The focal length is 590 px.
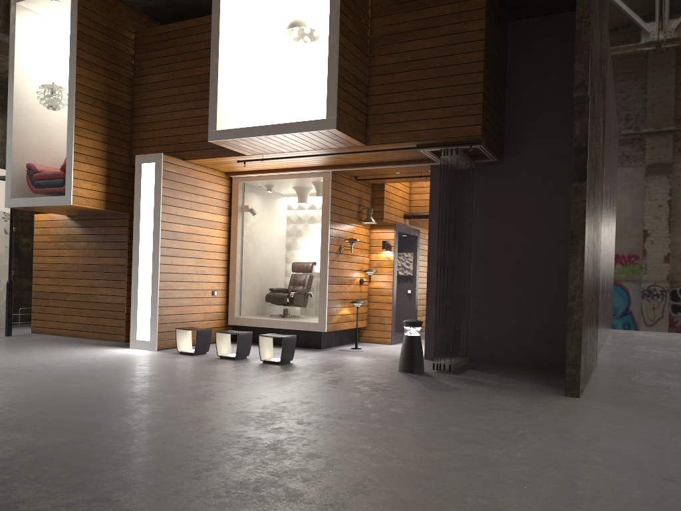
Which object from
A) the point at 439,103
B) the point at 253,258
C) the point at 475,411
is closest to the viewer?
the point at 475,411

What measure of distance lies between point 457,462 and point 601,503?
0.93 m

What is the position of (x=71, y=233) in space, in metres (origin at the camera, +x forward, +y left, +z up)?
(10.77, 4.92, 0.93)

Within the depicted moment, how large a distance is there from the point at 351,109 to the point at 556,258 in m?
3.56

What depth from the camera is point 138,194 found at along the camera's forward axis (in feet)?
30.8

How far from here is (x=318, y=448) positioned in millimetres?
4118

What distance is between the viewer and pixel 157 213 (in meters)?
9.19

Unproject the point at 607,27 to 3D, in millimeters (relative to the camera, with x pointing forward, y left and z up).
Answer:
(9018, -4088, 3938)

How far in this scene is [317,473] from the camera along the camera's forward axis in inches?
141

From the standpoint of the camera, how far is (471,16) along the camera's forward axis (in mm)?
7513

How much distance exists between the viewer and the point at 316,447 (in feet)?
13.6

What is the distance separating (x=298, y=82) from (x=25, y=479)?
25.3ft

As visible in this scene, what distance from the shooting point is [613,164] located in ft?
47.2

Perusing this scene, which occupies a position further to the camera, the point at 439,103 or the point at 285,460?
the point at 439,103

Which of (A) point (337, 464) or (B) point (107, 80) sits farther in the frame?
(B) point (107, 80)

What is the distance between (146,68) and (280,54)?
7.80 ft

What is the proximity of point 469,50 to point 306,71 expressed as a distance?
2983mm

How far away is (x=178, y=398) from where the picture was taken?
18.6 ft

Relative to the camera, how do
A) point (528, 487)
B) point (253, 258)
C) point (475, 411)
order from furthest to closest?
point (253, 258)
point (475, 411)
point (528, 487)

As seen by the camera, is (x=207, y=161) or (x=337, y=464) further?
(x=207, y=161)

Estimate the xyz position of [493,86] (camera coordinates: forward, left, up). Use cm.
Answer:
(802, -209, 270)

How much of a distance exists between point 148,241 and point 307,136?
10.8 ft

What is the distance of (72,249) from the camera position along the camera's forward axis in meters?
10.8
